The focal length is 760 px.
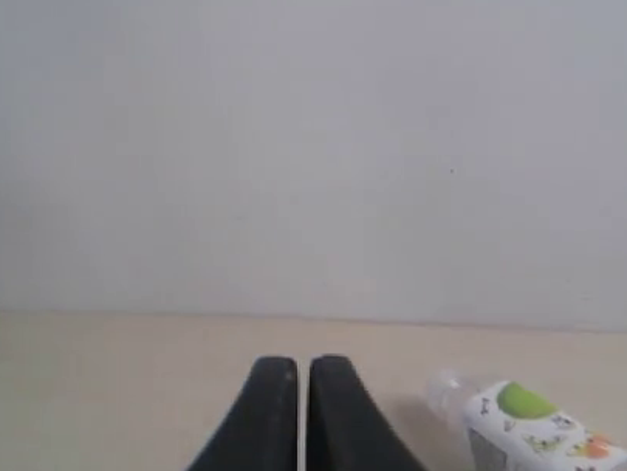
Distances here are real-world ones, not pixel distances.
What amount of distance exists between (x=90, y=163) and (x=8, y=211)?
15.5cm

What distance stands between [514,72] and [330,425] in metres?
0.553

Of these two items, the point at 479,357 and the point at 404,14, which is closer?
the point at 404,14

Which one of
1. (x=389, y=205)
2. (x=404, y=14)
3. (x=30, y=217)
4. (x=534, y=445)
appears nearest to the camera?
(x=534, y=445)

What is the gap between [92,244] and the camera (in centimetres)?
87.4

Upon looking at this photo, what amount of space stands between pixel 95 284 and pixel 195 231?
17.7cm

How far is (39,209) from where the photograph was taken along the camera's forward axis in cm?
87.5

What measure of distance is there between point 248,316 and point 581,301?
352 mm

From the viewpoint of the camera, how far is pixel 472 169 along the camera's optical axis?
0.661 meters

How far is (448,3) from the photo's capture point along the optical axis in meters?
0.592

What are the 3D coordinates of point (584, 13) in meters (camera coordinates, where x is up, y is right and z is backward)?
(0.163, 0.199, -0.561)

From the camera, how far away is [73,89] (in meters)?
0.766

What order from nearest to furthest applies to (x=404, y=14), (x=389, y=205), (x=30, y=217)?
(x=404, y=14) → (x=389, y=205) → (x=30, y=217)

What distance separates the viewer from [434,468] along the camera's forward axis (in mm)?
608

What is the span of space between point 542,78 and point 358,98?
15.4cm

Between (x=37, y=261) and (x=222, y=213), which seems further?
(x=37, y=261)

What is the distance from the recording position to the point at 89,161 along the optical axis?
0.810m

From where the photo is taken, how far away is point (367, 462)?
0.086m

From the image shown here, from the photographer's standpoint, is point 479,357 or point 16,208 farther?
point 16,208

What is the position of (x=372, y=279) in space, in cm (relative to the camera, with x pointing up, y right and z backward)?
(-4.4, 5.9, -76.3)

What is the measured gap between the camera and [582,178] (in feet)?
2.070

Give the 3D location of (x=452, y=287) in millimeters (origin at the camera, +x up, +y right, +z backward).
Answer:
(-49, 133, -734)

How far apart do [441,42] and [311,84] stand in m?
0.123
